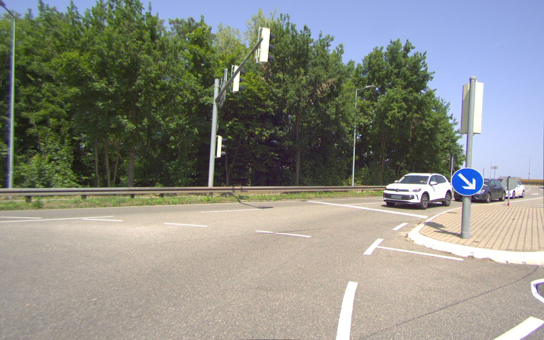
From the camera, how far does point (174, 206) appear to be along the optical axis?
11867mm

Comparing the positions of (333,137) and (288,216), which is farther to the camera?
(333,137)

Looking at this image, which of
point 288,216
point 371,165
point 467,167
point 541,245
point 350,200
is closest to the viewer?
point 541,245

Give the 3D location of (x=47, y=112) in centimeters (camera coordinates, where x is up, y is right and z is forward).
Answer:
(423, -1673, 2055)

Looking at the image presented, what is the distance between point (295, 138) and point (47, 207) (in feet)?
57.6

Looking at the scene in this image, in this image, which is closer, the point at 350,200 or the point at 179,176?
the point at 350,200

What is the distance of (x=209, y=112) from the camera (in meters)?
17.9

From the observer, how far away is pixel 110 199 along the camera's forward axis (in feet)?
41.8

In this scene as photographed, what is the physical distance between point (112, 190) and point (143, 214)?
190 inches

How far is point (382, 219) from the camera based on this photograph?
8947mm

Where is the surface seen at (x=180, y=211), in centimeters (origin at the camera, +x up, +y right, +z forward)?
(-138, -340, 1019)

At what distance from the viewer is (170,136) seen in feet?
57.7

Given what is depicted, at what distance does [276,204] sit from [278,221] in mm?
4700

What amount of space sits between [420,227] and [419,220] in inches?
78.9

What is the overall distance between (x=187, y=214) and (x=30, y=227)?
3.98m

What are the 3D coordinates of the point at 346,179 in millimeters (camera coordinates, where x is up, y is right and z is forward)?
(-645, 6913, 26574)

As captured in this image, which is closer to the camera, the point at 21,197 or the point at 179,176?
the point at 21,197

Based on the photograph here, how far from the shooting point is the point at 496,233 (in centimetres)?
638

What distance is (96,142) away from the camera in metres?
17.4

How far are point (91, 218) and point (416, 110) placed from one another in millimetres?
26202

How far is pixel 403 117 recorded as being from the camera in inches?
989

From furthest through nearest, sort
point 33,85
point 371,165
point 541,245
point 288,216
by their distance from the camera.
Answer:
point 371,165 → point 33,85 → point 288,216 → point 541,245

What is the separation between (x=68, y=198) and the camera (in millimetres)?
12226
